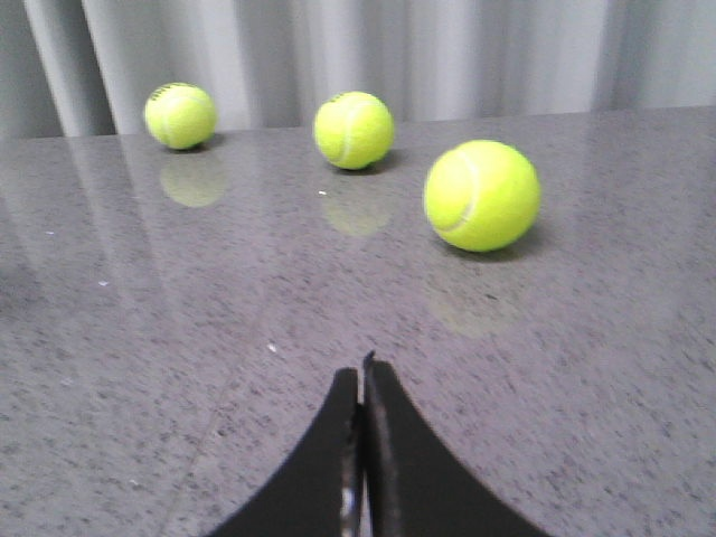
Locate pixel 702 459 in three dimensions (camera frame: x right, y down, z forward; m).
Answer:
(0.122, 0.072, 0.195)

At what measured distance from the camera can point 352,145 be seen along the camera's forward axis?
45.6 centimetres

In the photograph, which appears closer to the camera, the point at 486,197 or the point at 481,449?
the point at 481,449

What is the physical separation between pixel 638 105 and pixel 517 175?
1.292 ft

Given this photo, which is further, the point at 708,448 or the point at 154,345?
the point at 154,345

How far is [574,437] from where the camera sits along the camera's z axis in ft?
0.682

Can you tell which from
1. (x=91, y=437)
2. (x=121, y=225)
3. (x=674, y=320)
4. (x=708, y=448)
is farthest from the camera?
(x=121, y=225)

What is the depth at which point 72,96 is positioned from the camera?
64.4 cm

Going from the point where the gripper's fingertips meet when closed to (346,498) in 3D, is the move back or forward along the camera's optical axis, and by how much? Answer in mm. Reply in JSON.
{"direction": "back", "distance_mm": 45}

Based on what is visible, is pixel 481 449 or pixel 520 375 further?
pixel 520 375

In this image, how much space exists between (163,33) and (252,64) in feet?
0.333

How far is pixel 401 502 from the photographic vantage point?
6.8 centimetres

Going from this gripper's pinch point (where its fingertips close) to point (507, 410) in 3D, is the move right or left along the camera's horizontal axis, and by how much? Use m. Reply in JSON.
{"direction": "right", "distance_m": 0.058}

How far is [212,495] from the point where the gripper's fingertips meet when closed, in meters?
0.110

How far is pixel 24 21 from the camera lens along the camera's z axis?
62.8 cm

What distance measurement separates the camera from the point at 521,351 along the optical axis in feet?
0.831

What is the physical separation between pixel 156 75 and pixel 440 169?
439mm

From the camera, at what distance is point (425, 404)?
22.8 cm

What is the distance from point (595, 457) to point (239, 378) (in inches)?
5.84

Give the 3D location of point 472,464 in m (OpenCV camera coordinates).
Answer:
(0.043, 0.076, 0.200)

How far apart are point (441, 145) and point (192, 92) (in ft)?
0.817

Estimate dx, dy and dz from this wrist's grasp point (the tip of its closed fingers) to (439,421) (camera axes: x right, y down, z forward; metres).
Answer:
(0.031, 0.034, 0.103)

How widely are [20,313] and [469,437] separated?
0.255 m

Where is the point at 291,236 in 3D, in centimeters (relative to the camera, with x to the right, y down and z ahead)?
(-4.3, -1.3, 37.7)

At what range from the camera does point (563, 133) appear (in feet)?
1.774

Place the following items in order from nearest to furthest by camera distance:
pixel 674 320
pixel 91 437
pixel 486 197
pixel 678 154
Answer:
pixel 91 437
pixel 674 320
pixel 486 197
pixel 678 154

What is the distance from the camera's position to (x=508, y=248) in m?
0.341
